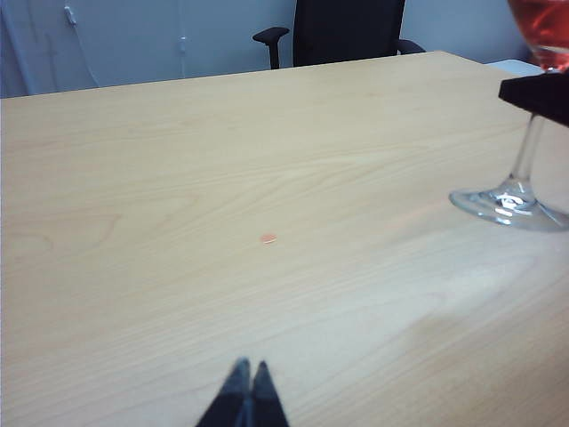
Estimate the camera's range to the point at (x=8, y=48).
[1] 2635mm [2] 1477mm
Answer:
[2] 1477mm
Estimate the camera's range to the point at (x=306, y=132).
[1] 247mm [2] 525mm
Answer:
[2] 525mm
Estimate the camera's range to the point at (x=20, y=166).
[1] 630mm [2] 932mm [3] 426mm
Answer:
[3] 426mm
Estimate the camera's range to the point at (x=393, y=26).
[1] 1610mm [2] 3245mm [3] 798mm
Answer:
[1] 1610mm
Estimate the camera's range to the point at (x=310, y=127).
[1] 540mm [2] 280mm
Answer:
[1] 540mm
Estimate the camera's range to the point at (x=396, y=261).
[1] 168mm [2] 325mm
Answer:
[2] 325mm
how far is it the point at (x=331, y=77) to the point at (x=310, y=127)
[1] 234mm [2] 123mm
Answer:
[1] 234mm
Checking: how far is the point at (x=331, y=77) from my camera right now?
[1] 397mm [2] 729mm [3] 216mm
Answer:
[2] 729mm
